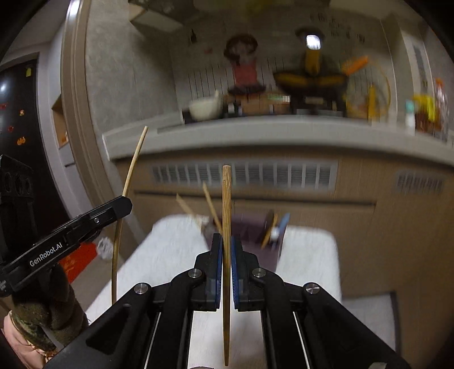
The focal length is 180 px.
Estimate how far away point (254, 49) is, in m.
0.708
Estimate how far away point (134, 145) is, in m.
0.518
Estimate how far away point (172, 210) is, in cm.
63.8
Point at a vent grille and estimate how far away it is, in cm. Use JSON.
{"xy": [301, 174], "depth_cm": 41.6}
